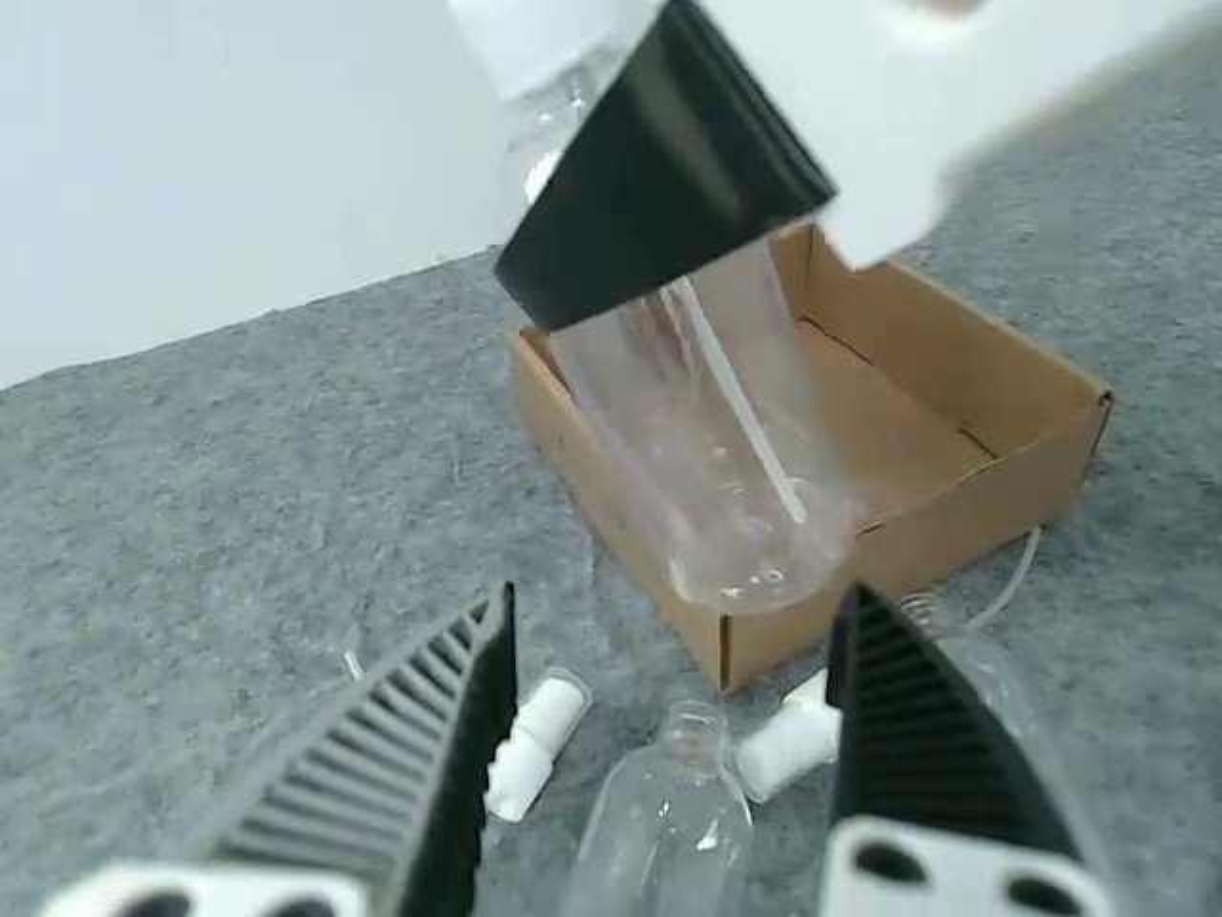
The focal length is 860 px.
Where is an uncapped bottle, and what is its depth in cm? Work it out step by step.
Pixel: (659, 841)
Edge pixels: (594, 808), (749, 808)
Apparent span = 749 - 594 = 155 px
True span: about 4.1 cm
Distance = focal length * true span / apparent span = 860 * 4.1 / 155 = 22.7 cm
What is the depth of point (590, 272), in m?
0.110
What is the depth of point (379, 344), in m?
0.384
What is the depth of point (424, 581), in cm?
28.8
